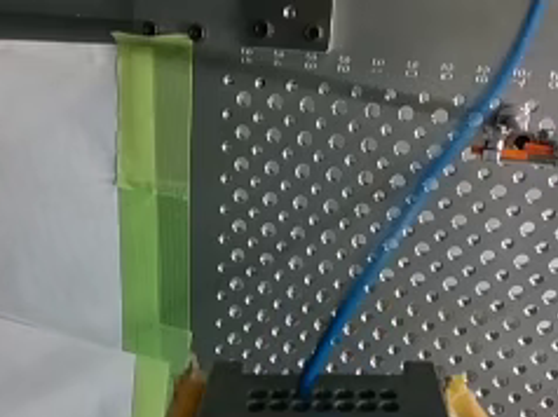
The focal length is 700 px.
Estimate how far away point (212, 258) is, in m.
0.47
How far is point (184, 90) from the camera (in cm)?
44.1
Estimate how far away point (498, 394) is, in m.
0.46
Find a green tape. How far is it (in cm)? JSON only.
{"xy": [155, 57], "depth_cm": 43.8}
